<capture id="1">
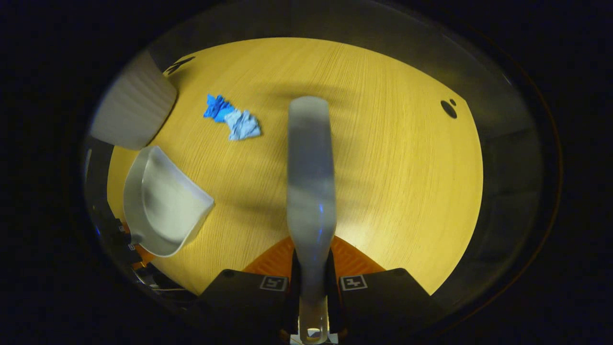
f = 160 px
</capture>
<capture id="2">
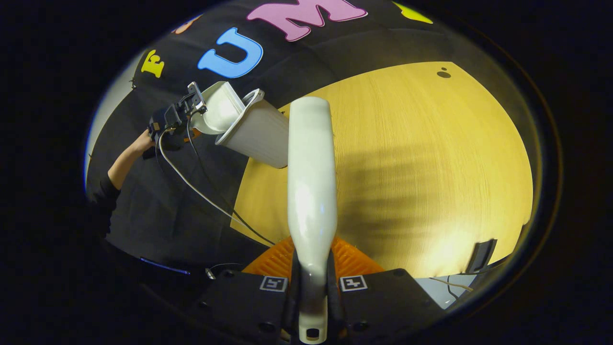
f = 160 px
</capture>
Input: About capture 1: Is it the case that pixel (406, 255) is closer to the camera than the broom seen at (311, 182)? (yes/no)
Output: No.
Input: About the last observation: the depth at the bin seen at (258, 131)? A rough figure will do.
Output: About 39 centimeters from the camera.
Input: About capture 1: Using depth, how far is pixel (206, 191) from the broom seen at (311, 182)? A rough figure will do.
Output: 16 centimeters or so.
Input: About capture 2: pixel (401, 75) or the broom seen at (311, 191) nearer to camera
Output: The closer one is the broom seen at (311, 191).
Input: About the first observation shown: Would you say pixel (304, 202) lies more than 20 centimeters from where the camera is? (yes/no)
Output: No.
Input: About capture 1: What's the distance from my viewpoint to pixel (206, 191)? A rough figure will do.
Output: That's 17 centimeters.
